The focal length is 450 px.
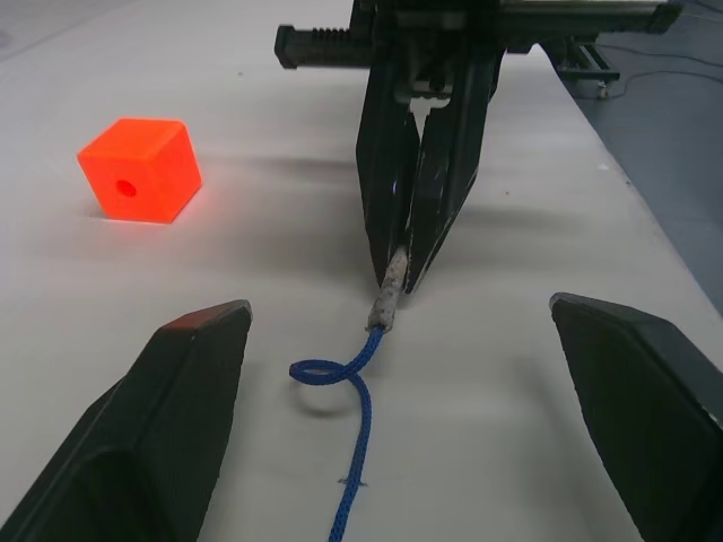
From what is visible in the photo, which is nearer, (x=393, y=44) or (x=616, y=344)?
(x=616, y=344)

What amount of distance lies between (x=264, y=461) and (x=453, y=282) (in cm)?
7.4

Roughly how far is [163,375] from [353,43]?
0.12 meters

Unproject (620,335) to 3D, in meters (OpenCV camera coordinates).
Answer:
(0.043, 0.011, 0.074)

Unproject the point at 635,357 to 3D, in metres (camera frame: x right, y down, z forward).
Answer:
(0.043, 0.014, 0.069)

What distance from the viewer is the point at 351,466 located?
99 millimetres

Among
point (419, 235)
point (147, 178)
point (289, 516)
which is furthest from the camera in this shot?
point (147, 178)

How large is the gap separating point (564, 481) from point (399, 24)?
12.3cm

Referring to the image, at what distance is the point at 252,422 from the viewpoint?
10.7cm

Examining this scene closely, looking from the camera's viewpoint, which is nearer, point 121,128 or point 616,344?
point 616,344

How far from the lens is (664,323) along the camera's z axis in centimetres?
7.3

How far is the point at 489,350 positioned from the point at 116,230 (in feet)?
0.46

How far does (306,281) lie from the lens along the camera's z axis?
141 millimetres

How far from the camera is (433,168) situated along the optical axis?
120 millimetres

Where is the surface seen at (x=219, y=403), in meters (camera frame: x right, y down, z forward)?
(-0.025, 0.024, 0.079)

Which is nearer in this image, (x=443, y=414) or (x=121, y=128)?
(x=443, y=414)

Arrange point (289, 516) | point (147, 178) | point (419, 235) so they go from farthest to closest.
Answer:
1. point (147, 178)
2. point (419, 235)
3. point (289, 516)

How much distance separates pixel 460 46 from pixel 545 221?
7.1cm

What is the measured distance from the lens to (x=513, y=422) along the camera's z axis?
0.345ft

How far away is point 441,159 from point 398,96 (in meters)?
0.03

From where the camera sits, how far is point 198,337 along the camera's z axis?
0.238ft

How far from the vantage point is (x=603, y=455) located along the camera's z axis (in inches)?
3.07

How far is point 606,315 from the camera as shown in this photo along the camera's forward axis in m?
0.08
